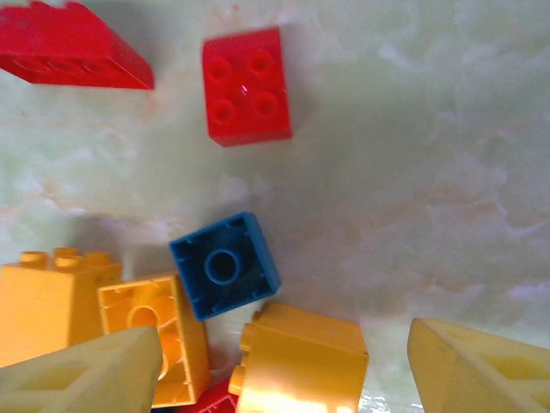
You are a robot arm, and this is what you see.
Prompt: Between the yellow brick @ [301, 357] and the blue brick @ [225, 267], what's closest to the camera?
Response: the yellow brick

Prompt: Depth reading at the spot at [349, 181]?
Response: 14.0 cm

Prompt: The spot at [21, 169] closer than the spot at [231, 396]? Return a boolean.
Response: false

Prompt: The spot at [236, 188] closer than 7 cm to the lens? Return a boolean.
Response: false

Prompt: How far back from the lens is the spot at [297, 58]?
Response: 14.4 cm

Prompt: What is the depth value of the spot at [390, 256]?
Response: 13.7 cm

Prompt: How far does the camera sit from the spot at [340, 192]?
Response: 14.0 cm

